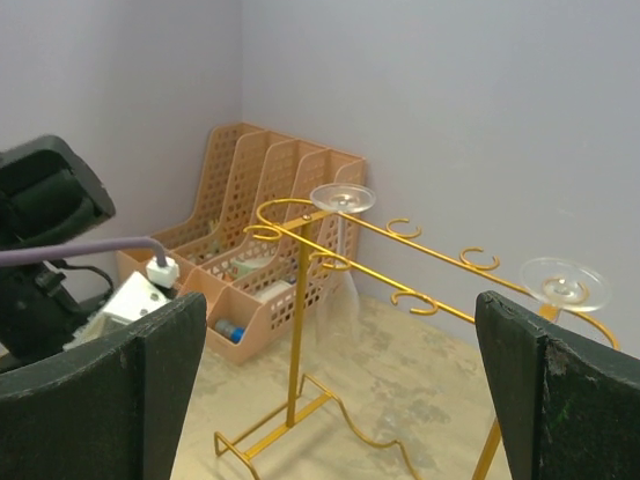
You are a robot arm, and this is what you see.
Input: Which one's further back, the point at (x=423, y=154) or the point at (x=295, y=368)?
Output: the point at (x=423, y=154)
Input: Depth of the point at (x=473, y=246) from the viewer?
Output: 75.0 centimeters
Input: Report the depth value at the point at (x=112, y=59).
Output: 75.5 centimeters
